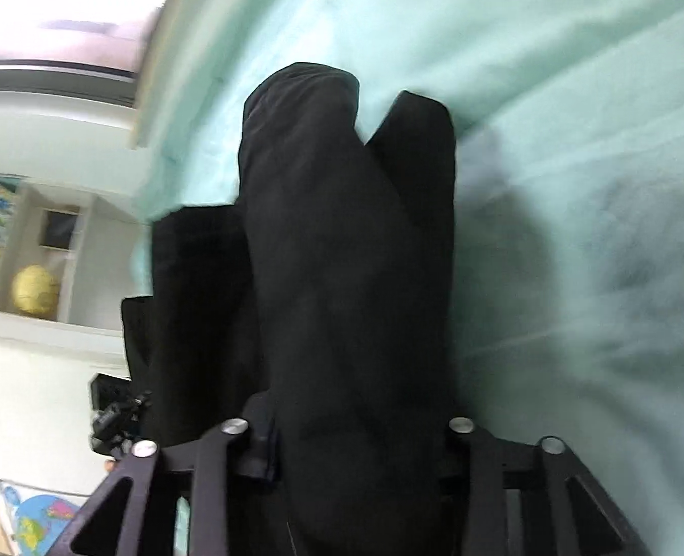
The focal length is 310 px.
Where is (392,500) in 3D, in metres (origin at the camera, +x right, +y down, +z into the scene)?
(0.012, 0.054, 0.061)

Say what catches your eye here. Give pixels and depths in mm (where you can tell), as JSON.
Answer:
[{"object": "black garment", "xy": [348, 280], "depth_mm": 89}, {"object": "yellow globe", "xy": [33, 289]}, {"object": "bed cover", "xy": [576, 127], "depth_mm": 94}]

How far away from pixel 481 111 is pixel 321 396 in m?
0.15

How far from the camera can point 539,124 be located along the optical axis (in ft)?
0.36

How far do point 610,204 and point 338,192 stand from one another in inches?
4.10

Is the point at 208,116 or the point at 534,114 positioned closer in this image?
the point at 534,114

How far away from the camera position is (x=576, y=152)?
0.10 meters

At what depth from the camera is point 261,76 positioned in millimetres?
417

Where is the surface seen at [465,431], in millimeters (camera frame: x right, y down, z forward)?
(34, 42, 74)

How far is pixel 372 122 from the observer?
206 millimetres

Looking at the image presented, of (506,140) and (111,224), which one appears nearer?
(506,140)

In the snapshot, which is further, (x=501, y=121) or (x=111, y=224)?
(x=111, y=224)

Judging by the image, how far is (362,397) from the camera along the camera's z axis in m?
0.08

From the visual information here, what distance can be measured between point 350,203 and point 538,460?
0.309 feet

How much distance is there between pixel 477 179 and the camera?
0.14 m

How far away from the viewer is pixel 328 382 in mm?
79

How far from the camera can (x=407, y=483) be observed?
6.4 cm

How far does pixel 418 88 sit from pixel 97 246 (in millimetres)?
1449
